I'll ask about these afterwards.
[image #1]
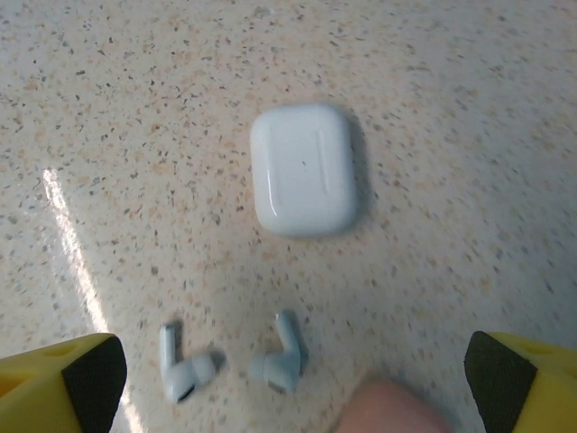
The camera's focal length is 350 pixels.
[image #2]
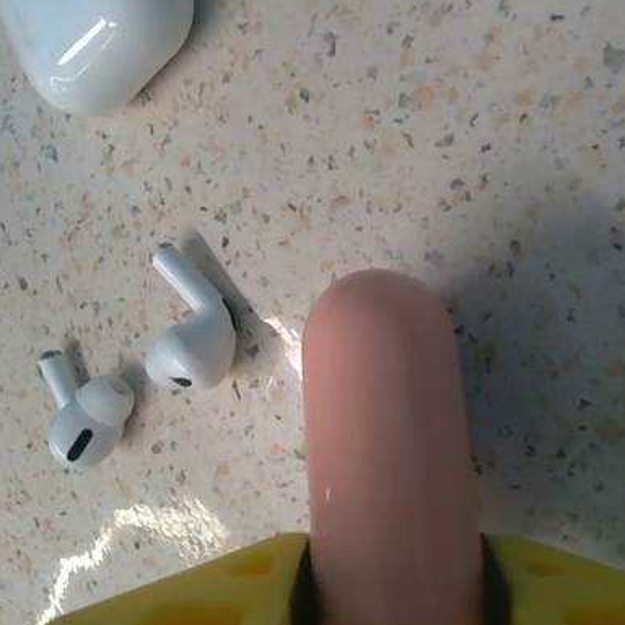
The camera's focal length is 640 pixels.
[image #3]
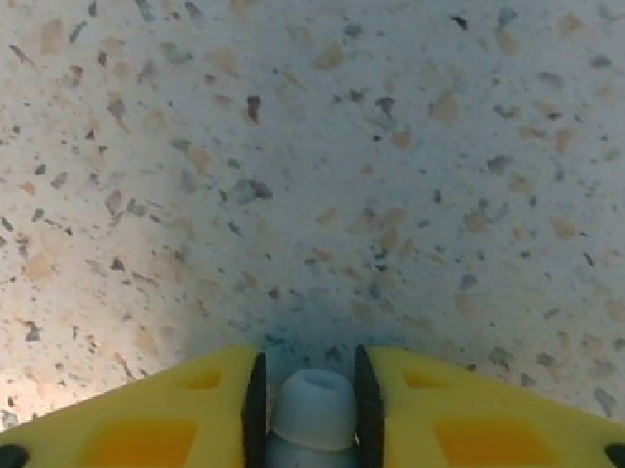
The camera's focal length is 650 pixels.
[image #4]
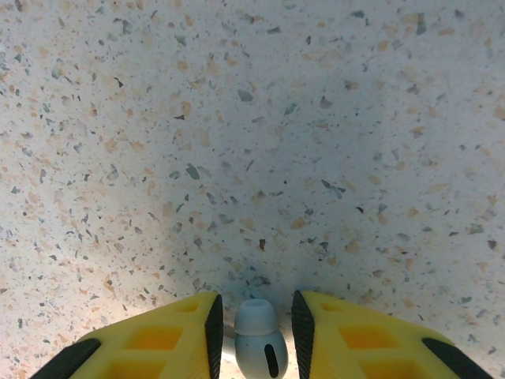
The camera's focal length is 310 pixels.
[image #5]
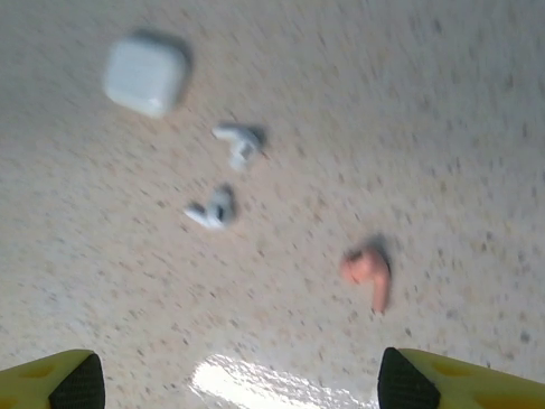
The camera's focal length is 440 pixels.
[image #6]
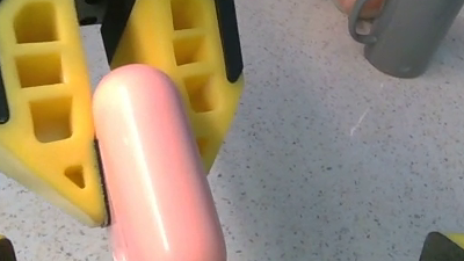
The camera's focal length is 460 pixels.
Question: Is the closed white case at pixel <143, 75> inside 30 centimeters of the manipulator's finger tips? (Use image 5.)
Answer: Yes

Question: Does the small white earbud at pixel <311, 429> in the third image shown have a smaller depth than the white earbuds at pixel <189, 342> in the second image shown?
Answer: Yes

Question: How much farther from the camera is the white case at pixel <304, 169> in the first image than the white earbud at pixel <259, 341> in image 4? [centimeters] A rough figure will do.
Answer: 6

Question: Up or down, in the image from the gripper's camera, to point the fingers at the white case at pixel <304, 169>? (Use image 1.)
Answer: up

